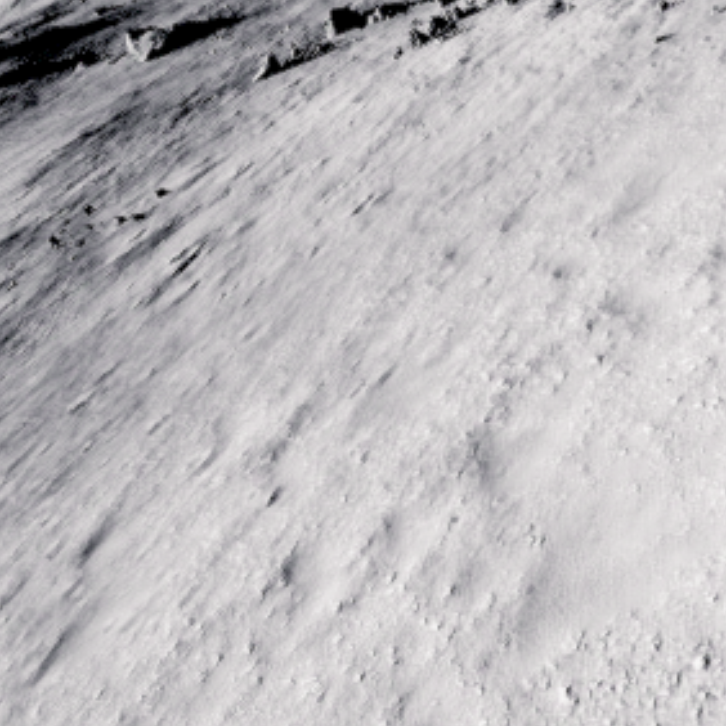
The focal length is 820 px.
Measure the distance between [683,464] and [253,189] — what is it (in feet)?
60.0

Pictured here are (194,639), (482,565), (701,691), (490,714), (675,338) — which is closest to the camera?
(701,691)

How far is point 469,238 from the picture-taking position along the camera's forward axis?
1206 centimetres

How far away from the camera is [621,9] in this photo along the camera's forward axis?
18796 millimetres

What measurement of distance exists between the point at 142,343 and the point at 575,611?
40.8 ft

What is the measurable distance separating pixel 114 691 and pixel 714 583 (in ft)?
19.0

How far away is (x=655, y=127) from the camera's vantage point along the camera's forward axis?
11.4 metres

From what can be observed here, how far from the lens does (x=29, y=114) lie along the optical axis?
7359cm

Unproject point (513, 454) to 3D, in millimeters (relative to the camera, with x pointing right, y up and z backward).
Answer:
(1375, -829, -7375)

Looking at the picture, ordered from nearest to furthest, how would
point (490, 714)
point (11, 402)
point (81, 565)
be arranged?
point (490, 714)
point (81, 565)
point (11, 402)

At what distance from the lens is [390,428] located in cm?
906

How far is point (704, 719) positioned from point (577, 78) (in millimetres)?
13461

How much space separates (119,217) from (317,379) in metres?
18.1

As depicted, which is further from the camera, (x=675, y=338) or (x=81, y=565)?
(x=81, y=565)

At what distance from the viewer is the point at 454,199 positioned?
13.8 meters

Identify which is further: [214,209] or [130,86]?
[130,86]

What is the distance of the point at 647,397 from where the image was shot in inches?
271

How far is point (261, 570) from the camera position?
8.31m

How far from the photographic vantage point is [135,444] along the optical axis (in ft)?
41.7

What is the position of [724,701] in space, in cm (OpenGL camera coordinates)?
(204, -191, -449)

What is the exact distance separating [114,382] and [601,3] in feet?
49.3

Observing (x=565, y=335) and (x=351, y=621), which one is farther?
(x=565, y=335)

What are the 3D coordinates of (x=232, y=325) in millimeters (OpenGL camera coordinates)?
(-2263, 653, -14710)
